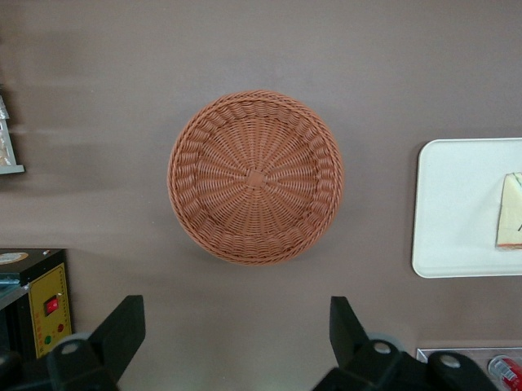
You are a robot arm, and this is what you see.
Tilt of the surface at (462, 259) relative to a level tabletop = 1°
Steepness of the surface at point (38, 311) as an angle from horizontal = 89°
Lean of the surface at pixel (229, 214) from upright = 89°
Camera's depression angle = 81°
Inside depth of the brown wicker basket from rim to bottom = 5 centimetres
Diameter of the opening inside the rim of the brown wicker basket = 27 centimetres
